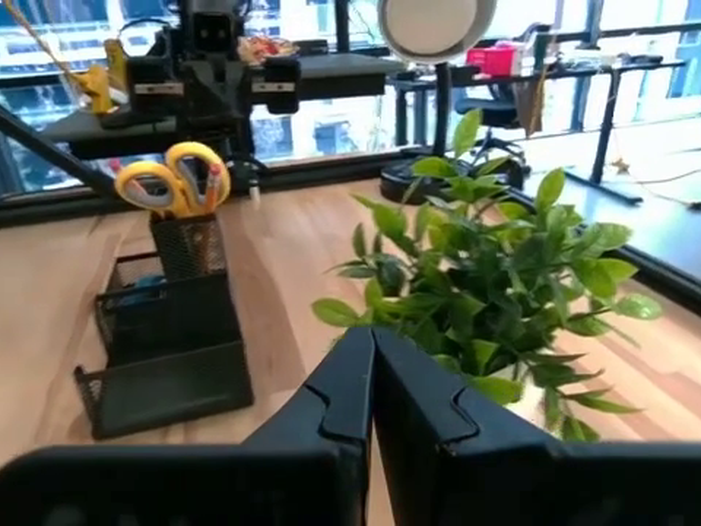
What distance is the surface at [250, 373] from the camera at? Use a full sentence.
From the lens, the surface at [250, 373] is about 35.2 cm away.
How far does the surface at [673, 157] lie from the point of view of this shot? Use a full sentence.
Along the camera's viewing axis, the surface at [673, 157] is 371.5 cm out.
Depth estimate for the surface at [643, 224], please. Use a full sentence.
The range from the camera to the surface at [643, 224] is 269.1 cm.
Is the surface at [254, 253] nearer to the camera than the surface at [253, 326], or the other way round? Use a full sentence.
Checking the surface at [253, 326] against the surface at [254, 253], the one with less depth is the surface at [253, 326].
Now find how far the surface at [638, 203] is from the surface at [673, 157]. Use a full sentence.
The actual distance between the surface at [673, 157] and the surface at [638, 203] is close to 112.1 cm.
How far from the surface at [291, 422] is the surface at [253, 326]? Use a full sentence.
The Euclidean distance from the surface at [253, 326] to the surface at [291, 422] measures 35.5 cm.
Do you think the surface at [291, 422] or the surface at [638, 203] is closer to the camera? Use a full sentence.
Of the surface at [291, 422] and the surface at [638, 203], the camera is closer to the surface at [291, 422].
